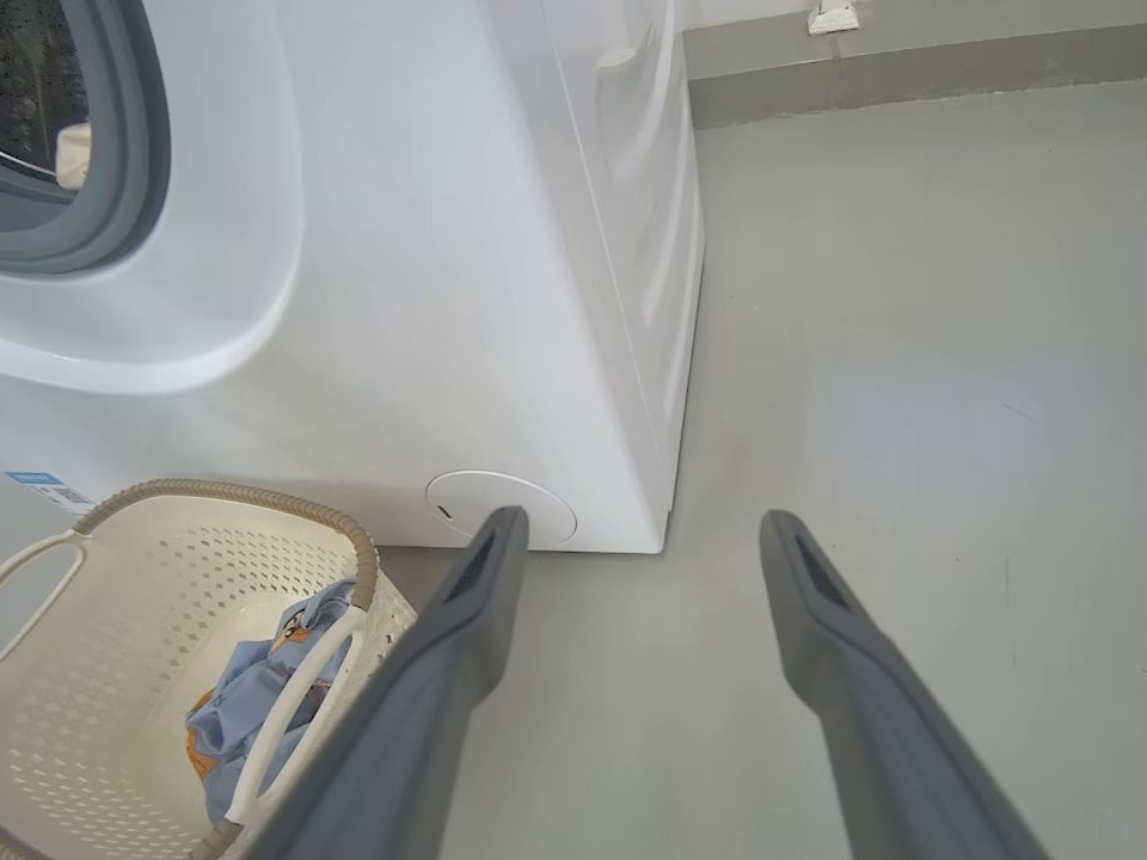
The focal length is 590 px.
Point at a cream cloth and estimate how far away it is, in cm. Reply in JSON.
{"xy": [72, 157], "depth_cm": 33.2}
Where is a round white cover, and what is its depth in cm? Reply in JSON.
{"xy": [489, 486], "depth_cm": 38.6}
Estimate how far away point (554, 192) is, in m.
0.23
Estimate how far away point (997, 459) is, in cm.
44.4
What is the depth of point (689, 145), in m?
0.54
